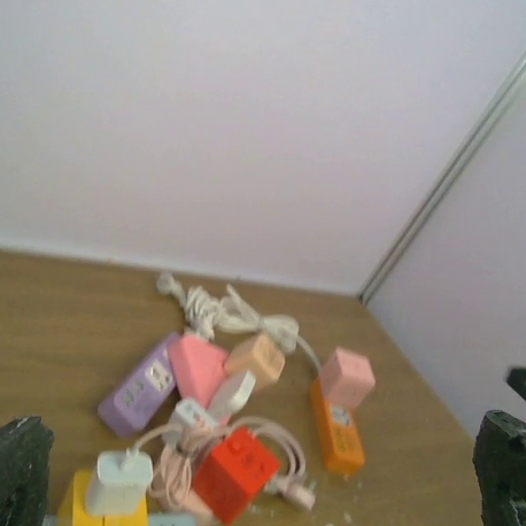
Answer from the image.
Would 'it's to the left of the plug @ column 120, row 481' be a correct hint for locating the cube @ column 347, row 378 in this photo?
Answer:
No.
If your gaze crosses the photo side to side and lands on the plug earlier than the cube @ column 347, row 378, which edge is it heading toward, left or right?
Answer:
Right.
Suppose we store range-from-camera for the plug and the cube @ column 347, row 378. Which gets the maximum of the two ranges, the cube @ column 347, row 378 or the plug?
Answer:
The cube.
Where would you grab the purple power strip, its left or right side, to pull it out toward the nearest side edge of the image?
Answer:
Left.
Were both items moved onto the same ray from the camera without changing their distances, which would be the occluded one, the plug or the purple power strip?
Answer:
The purple power strip.
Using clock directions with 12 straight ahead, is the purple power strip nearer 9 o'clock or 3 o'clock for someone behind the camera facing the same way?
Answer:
9 o'clock.
